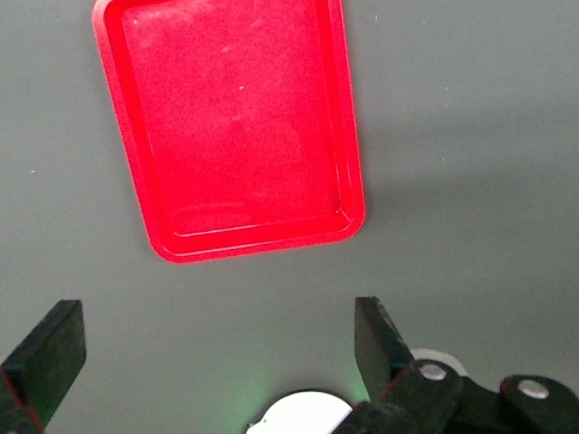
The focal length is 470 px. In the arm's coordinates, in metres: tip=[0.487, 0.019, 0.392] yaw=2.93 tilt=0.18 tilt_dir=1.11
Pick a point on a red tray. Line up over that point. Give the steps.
Red tray: pixel (235, 101)
Where the gripper would land: (256, 118)
Gap right in the picture: about -0.024 m
Gap up in the picture: about 0.021 m
Picture right, in the arm's axes = (cos(yaw), sin(yaw)) = (cos(2.93), sin(2.93)) = (-0.978, 0.210)
Picture up, in the arm's axes = (-sin(yaw), cos(yaw)) = (-0.210, -0.978)
Move = gap right * picture right + gap up * picture up = -0.024 * (-0.978, 0.210) + 0.021 * (-0.210, -0.978) = (0.019, -0.026) m
Target = tip + move = (0.487, 0.019) + (0.019, -0.026) = (0.506, -0.007) m
Distance to move = sqrt(0.019^2 + (-0.026)^2) = 0.032 m
Lined up to begin with (within 0.02 m)? 0.032 >= 0.02, so no
